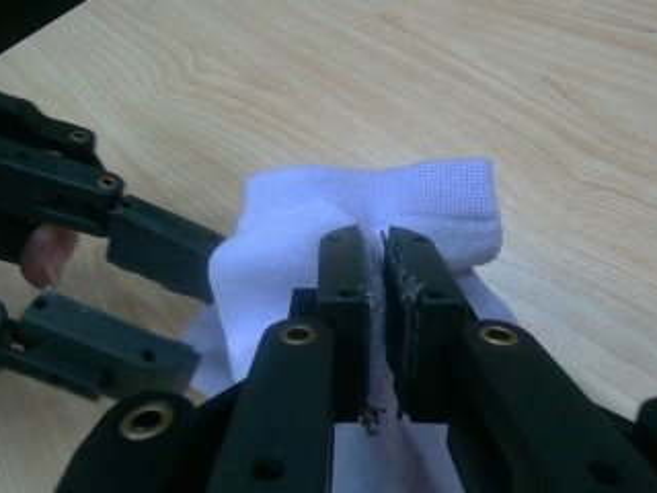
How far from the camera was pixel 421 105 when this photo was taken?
0.774ft

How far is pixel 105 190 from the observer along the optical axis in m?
0.134

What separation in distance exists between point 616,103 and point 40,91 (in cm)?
37.8

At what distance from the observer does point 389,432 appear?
90mm

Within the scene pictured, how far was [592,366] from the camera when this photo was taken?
0.152m

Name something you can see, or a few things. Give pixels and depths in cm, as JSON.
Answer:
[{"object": "white sock", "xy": [356, 220], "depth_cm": 10.2}]

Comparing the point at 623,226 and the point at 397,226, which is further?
the point at 623,226

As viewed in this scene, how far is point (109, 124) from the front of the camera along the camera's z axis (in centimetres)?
29.1

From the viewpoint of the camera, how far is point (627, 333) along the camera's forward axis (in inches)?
6.10

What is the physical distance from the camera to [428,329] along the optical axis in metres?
0.074

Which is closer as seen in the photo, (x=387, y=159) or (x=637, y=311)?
(x=637, y=311)

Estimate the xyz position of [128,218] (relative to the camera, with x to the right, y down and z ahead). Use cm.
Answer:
(-6.2, -0.9, 13.7)

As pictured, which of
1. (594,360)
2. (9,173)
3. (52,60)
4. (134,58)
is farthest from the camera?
(52,60)

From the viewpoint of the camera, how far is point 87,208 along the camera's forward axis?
137mm

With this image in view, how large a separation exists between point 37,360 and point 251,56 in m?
0.247

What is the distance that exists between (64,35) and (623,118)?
415mm

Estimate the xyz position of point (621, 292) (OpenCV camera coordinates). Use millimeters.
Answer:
(107, 17, 163)

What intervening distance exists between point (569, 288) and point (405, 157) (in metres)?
0.095
